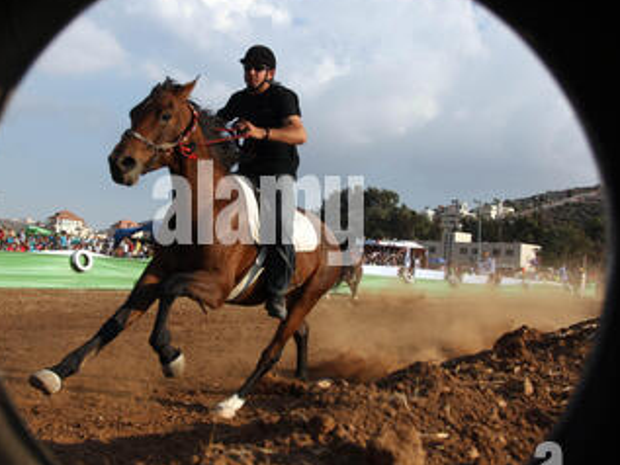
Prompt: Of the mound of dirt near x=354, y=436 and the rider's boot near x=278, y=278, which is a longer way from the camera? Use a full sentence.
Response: Measured from the camera, the farther of the mound of dirt near x=354, y=436 and the rider's boot near x=278, y=278 is the rider's boot.

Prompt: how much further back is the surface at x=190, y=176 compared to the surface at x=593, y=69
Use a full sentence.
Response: The additional distance from the camera to the surface at x=190, y=176, beyond the surface at x=593, y=69, is 1.91 meters.

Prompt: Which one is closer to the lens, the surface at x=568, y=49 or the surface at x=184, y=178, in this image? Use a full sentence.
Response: Comparing the surface at x=568, y=49 and the surface at x=184, y=178, the smaller distance from the camera belongs to the surface at x=568, y=49.

